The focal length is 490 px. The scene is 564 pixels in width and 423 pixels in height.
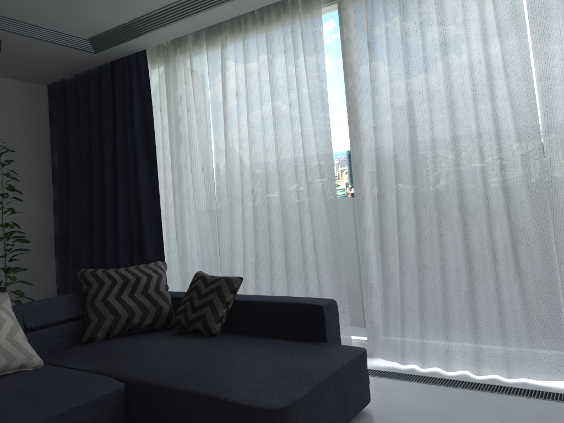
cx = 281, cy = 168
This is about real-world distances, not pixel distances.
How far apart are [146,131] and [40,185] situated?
5.00 feet

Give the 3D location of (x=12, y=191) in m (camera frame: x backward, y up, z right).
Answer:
(-4.36, -0.21, -2.41)

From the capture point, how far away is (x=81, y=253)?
4.87m

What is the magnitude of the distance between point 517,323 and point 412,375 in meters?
0.67

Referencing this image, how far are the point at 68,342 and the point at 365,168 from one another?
2147 mm

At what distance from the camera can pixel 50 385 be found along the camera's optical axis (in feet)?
7.32

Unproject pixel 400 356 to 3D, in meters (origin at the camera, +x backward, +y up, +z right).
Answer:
(-3.04, -1.18, 0.74)

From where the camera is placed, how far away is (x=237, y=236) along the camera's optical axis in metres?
3.86

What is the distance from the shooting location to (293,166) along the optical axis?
362 cm

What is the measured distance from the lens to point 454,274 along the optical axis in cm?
290

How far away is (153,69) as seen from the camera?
443 centimetres

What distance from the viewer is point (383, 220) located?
3088mm

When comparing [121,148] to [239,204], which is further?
[121,148]

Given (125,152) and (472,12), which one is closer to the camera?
(472,12)

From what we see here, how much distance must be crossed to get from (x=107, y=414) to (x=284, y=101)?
235 cm

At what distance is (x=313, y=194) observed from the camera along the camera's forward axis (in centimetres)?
346

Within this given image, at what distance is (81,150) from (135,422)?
3290mm

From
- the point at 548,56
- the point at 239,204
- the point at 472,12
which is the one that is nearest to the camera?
the point at 548,56

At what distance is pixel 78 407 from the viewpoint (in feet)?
6.69

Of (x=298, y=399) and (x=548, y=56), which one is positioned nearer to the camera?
(x=298, y=399)

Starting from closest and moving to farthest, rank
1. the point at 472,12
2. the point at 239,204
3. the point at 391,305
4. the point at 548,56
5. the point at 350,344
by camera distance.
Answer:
the point at 548,56 < the point at 472,12 < the point at 391,305 < the point at 350,344 < the point at 239,204

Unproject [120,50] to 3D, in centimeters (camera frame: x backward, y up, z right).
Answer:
(-433, 105, -144)

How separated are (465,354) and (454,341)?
10 centimetres
